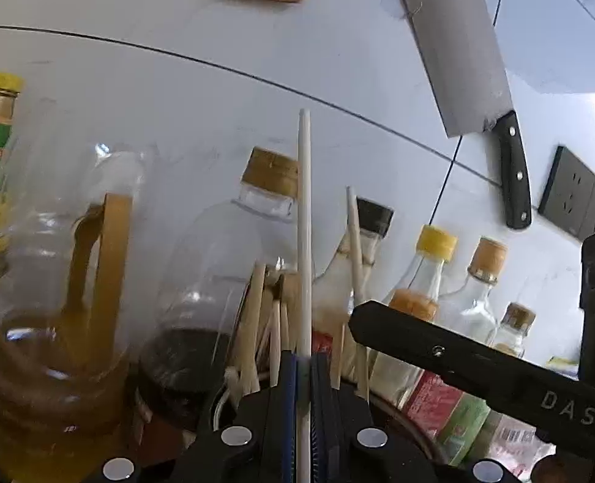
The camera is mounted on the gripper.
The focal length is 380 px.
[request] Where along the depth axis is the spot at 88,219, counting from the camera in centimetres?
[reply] The depth is 17.3 centimetres.
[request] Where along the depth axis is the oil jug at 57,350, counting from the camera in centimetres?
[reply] The depth is 17.1 centimetres.
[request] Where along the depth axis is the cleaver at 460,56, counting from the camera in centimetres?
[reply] The depth is 29.3 centimetres.
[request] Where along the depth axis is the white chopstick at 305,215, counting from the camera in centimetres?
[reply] The depth is 15.3 centimetres.
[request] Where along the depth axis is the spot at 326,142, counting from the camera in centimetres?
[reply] The depth is 30.1 centimetres.
